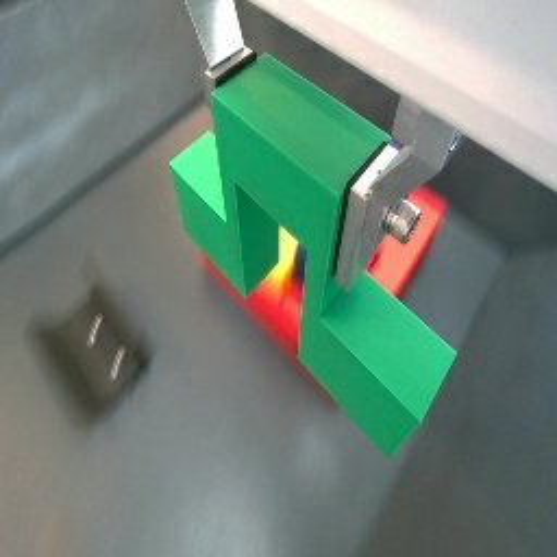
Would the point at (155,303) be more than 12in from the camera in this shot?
yes
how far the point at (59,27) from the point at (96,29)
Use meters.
0.052m
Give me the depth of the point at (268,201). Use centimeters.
13.6cm
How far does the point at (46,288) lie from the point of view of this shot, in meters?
0.463m
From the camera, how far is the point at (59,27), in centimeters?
50.8cm
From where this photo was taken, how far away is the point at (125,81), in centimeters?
56.7cm
